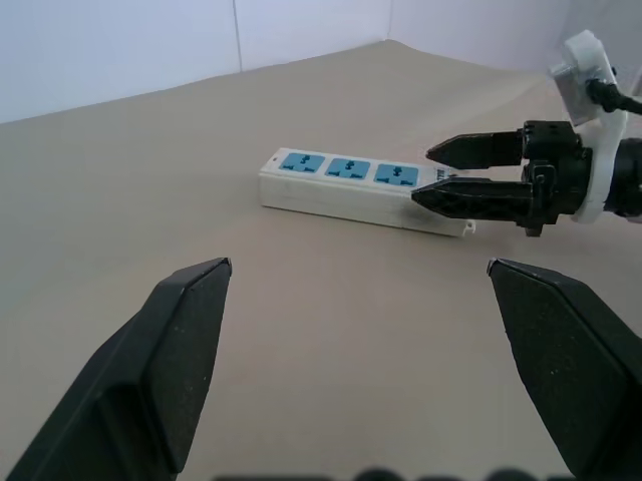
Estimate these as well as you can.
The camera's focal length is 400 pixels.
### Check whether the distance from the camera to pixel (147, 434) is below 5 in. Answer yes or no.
Yes

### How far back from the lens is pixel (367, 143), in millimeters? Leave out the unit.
450

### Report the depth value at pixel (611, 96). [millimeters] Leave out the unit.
210

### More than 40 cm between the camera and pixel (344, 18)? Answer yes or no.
Yes

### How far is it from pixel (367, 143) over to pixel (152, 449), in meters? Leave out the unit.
0.420

